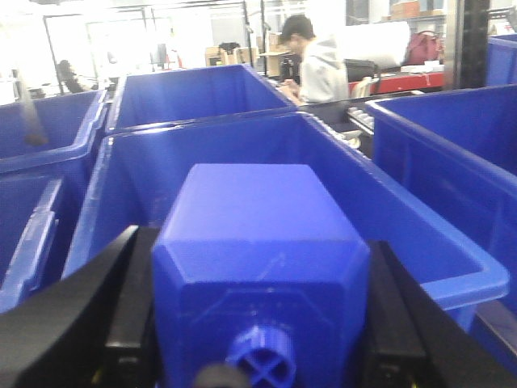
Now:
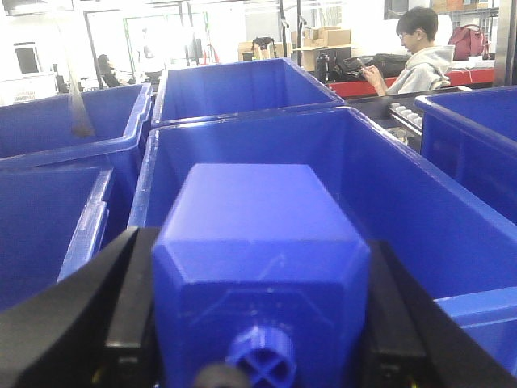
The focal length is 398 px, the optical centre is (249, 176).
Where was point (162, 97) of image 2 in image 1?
[118, 103]
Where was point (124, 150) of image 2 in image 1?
[75, 158]
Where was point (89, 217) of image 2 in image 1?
[35, 227]
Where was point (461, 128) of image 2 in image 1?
[406, 130]
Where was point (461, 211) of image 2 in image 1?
[400, 210]
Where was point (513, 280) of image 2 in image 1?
[446, 273]
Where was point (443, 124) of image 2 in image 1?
[390, 127]
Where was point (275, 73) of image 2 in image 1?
[234, 79]
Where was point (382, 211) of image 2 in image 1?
hidden
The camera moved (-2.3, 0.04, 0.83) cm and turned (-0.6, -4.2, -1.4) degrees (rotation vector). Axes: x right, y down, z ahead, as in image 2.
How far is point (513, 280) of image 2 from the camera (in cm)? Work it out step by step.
In image 1: (446, 273)
Lens distortion: small
Without the rotation = (446, 273) rotated by (0.6, 4.2, 1.4) degrees = (481, 278)
Parallax in x = 481 - 513 = -32 px
Pixels from centre = 481 - 249 = 232 px
Depth = (focal length * move right - pixels from centre * move ahead) / parallax = (398 * (-2.3) - 232 * 0.83) / (-32) = (-915.4 - 192.56) / (-32) = -1107.96 / (-32) = 34.6 cm
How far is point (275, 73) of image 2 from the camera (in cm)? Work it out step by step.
In image 1: (234, 79)
Lens distortion: small
Without the rotation = (234, 79) rotated by (0.6, 4.2, 1.4) degrees = (266, 75)
Parallax in x = 266 - 275 = -9 px, too small to triangulate
Depth by eye: about 114.2 cm
